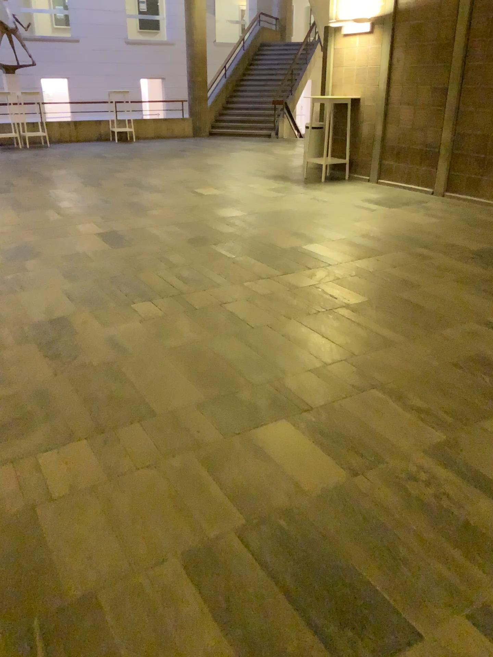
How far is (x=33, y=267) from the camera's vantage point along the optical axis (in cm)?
436

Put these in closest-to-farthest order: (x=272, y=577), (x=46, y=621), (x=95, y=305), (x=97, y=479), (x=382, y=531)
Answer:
(x=46, y=621) → (x=272, y=577) → (x=382, y=531) → (x=97, y=479) → (x=95, y=305)

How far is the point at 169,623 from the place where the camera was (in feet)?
4.87

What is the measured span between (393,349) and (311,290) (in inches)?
39.7

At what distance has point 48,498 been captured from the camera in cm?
194

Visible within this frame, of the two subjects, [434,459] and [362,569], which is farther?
[434,459]

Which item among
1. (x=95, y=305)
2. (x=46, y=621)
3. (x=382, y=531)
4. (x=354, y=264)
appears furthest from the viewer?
(x=354, y=264)

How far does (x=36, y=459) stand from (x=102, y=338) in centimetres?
108

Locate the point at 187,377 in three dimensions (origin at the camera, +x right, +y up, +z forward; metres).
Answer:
(-0.29, -0.28, 2.74)

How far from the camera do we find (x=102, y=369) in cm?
280

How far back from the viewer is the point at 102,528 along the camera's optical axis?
5.92ft

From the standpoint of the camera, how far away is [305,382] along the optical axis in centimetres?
269

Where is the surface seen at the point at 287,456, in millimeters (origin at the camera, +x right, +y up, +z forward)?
(167, -536, 2156)

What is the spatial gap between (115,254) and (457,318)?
2800mm

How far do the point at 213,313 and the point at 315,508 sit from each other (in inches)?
71.1

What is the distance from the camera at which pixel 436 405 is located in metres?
2.50

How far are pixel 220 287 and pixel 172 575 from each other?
2.51 meters

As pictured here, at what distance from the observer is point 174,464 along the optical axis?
6.93 ft

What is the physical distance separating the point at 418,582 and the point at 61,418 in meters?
1.58

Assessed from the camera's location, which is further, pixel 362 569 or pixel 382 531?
pixel 382 531

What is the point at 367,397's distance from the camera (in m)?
2.57

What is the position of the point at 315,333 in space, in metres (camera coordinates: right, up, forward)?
(0.41, -0.07, 3.21)

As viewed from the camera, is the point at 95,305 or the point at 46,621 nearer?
the point at 46,621
